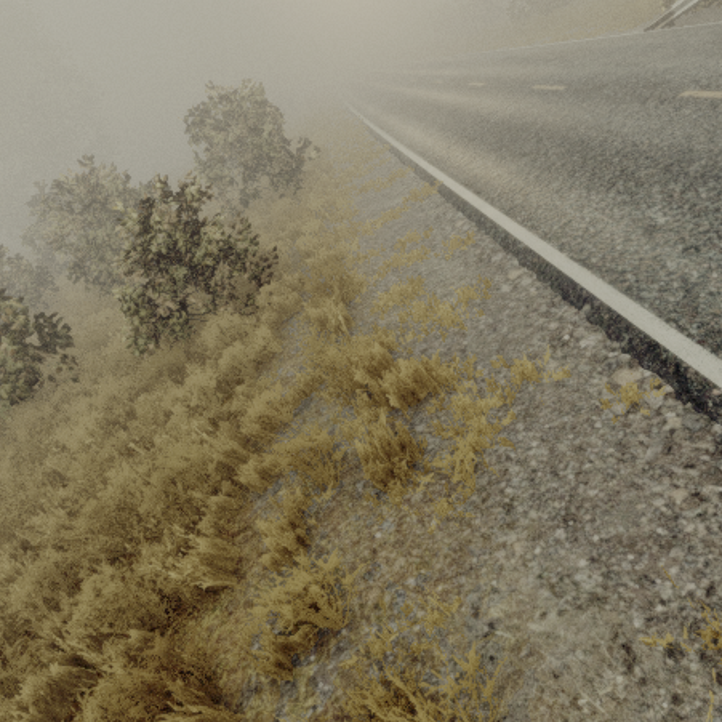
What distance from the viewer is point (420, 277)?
670 centimetres

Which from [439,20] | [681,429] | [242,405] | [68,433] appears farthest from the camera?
[439,20]

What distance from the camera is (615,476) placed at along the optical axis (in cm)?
324

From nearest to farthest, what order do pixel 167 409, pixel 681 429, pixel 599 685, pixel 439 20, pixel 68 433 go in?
pixel 599 685, pixel 681 429, pixel 167 409, pixel 68 433, pixel 439 20

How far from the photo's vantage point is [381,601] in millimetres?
3322

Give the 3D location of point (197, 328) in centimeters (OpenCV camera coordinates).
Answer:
(-280, -60, 922)

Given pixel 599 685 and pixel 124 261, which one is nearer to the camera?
pixel 599 685

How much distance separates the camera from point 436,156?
11.4 meters

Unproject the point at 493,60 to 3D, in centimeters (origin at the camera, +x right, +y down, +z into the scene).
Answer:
(560, -1268, 2017)

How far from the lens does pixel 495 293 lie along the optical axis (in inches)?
225

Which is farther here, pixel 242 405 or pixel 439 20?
pixel 439 20

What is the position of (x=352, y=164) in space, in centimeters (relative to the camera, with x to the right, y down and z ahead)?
(-21, -633, 1598)

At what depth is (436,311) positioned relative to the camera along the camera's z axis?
19.6 feet

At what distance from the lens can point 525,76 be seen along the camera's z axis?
14043 millimetres

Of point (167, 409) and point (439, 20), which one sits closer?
point (167, 409)

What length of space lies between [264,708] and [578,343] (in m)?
3.51

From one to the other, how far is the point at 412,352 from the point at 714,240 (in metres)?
3.05

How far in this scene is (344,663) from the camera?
3.14 meters

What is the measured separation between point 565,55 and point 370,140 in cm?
708

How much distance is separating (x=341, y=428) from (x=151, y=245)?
4.62 m

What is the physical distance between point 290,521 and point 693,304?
360 cm

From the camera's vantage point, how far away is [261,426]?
553cm
